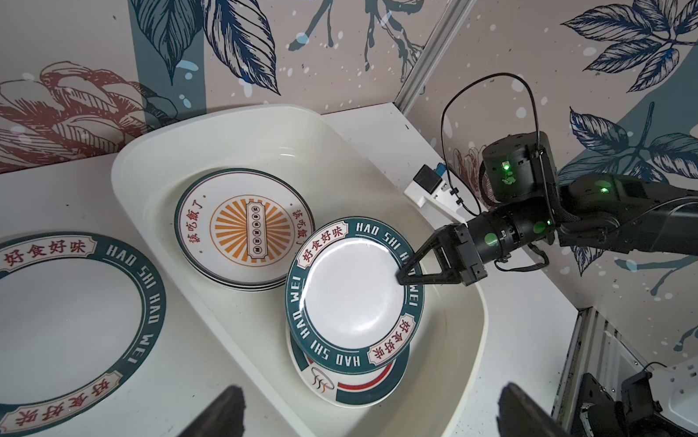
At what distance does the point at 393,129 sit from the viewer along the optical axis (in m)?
0.775

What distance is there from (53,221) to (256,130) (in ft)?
0.863

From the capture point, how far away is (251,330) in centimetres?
37.2

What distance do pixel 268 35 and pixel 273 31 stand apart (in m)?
0.010

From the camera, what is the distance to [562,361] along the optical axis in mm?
557

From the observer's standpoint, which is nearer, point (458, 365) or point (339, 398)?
point (339, 398)

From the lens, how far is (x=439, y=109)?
2.715ft

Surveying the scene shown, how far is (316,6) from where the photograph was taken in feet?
1.657

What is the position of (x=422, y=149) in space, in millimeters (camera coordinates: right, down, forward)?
(196, -169, 781)

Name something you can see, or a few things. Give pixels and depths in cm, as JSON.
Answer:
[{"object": "teal-rimmed plate", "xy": [352, 299], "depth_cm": 38.0}]

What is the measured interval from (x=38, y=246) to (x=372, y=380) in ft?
1.286

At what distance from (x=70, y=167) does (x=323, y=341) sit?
0.380m

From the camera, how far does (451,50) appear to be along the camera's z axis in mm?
756

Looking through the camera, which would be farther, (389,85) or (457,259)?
(389,85)

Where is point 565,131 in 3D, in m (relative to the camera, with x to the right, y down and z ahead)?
(0.480, -0.178, 0.627)

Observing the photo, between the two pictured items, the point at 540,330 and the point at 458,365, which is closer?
the point at 458,365

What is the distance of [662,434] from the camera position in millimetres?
381

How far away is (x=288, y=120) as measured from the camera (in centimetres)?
51.1
